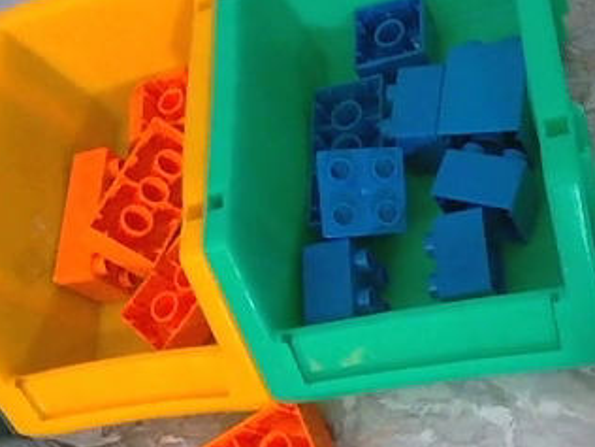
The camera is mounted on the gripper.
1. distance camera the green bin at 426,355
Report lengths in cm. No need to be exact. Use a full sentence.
The green bin at 426,355 is at a depth of 24 cm.
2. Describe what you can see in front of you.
Two open plastic bins, one yellow-orange and one green, sit side by side on a mottled grey surface. The yellow-orange bin holds orange toy building blocks, and the green bin holds blue ones. Another orange block lies outside the bins, at the bottom edge of the view.
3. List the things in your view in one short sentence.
I can see a green bin, a yellow-orange bin, blue toy blocks, orange toy blocks and a mottled grey surface.
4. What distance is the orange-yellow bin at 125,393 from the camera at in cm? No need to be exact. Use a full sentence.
From the lens, the orange-yellow bin at 125,393 is about 29 cm away.
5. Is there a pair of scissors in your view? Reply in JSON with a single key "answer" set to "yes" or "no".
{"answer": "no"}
